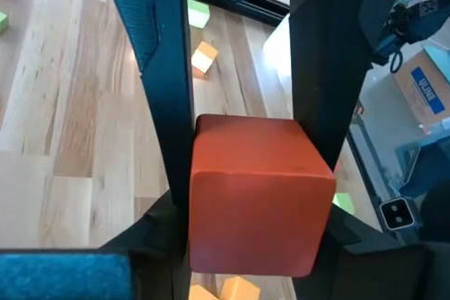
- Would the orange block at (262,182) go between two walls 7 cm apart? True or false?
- True
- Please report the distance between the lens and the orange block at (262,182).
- 2.4 in
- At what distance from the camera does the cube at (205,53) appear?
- 18.3 in
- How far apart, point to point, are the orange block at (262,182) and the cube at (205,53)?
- 16.9 in
